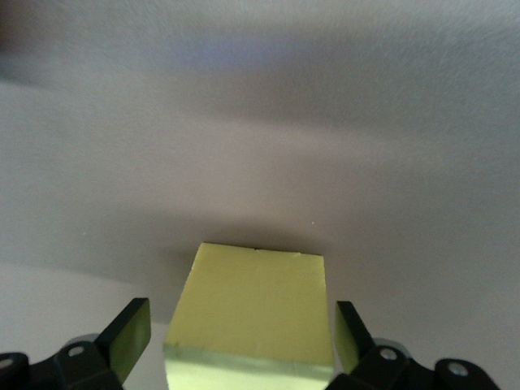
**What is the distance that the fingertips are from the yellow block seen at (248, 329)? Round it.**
around 5 cm

